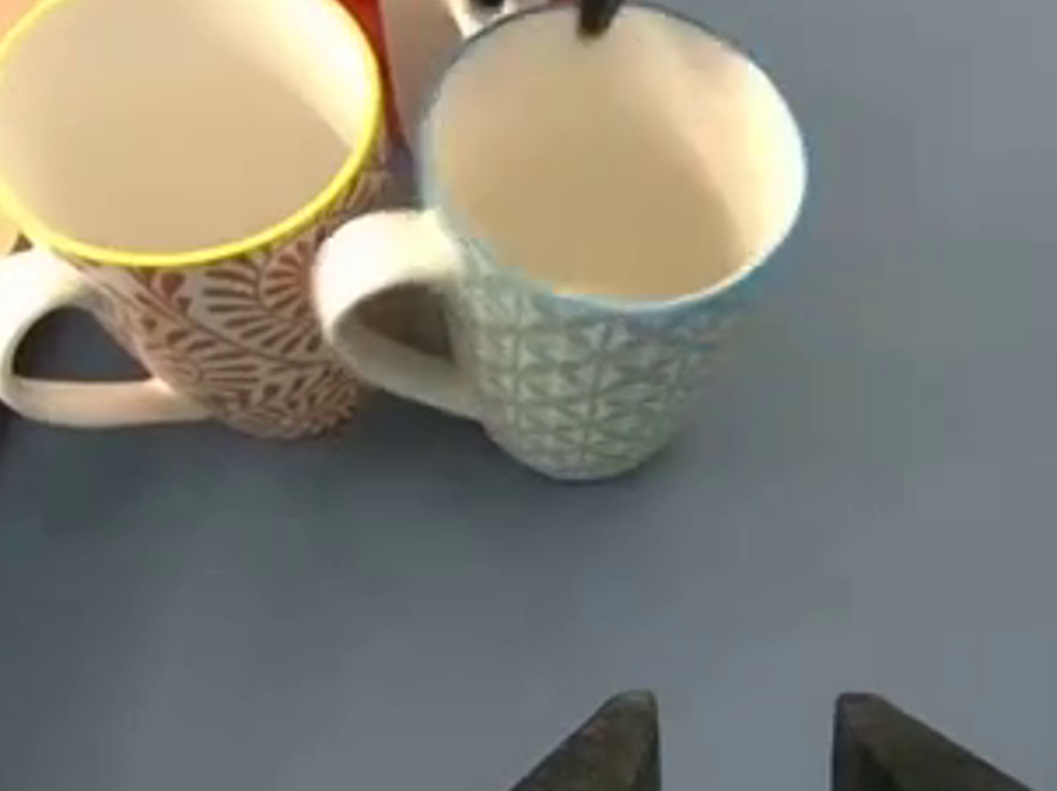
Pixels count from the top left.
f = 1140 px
If the arm must stay on the far side of the yellow-rimmed patterned mug at 173,117 from the teal-patterned mug at 610,148, which side of the yellow-rimmed patterned mug at 173,117 should it be on, right or left?
Options: left | right
left
Would it be a mistake to describe the teal-patterned mug at 610,148 as being to the left of the yellow-rimmed patterned mug at 173,117 in this photo?
Options: yes | no
yes
